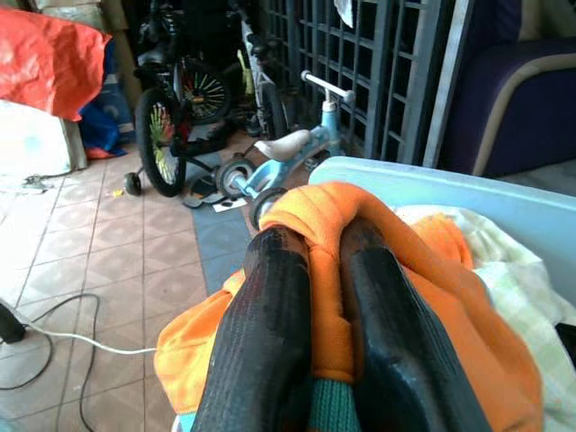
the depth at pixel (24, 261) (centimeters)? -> Around 128.9cm.
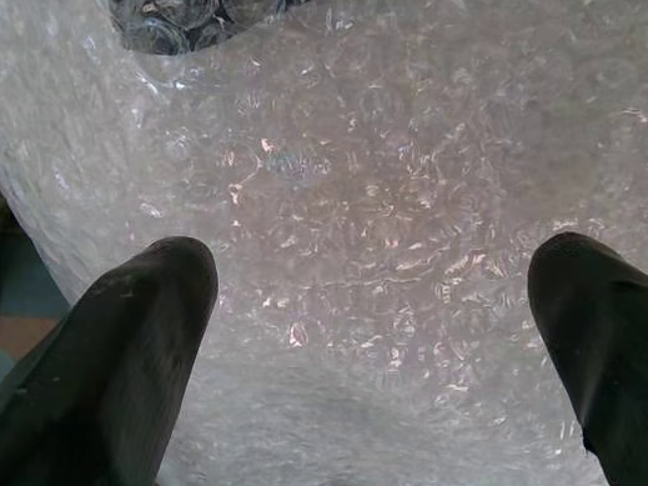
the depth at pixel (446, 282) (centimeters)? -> Around 13.6cm.
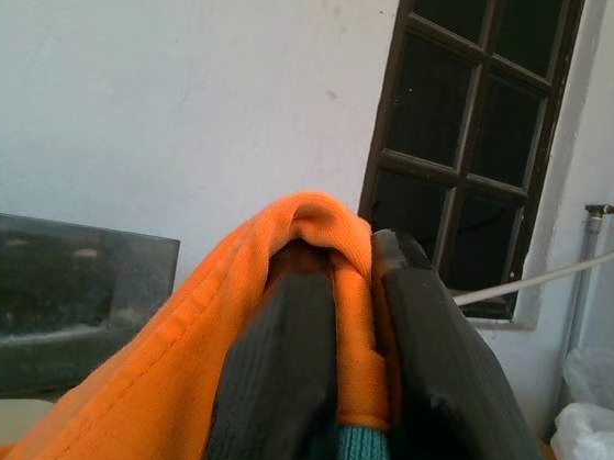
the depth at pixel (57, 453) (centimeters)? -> Around 6.9cm.
